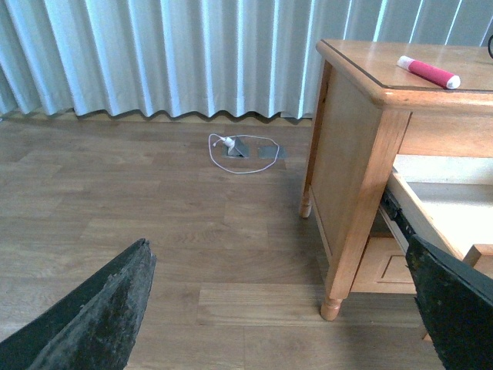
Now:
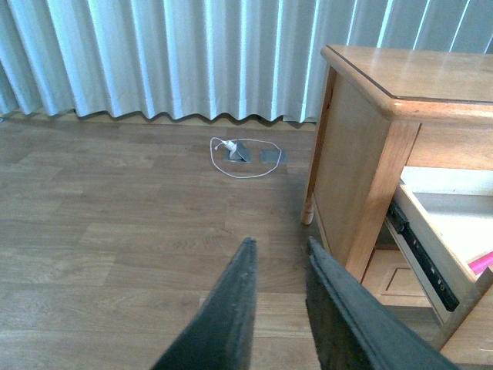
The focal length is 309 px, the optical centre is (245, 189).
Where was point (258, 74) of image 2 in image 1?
[255, 71]
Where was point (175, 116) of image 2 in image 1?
[173, 114]
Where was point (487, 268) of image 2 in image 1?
[472, 246]
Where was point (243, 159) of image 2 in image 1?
[241, 155]
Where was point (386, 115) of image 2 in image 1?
[377, 104]
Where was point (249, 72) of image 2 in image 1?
[247, 68]
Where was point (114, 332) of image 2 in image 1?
hidden
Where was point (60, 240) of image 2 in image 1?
[62, 235]
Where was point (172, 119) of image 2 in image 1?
[170, 117]
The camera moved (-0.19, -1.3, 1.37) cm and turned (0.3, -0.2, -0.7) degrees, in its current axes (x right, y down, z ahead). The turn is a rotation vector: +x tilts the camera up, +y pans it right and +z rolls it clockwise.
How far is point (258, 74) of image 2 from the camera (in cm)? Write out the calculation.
Same point in image 1: (255, 71)
Lens distortion: small
Corrected for the turn = (255, 71) rotated by (-0.3, 0.2, 0.7) degrees = (257, 73)
Parallax in x = 257 - 258 = -1 px, too small to triangulate
Estimated depth ≈ 149.8 cm
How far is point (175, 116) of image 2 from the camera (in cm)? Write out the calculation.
Same point in image 1: (173, 114)
Lens distortion: small
Corrected for the turn = (173, 114) rotated by (-0.3, 0.2, 0.7) degrees = (175, 115)
Parallax in y = 115 - 116 = -1 px, too small to triangulate
Estimated depth ≈ 157.7 cm
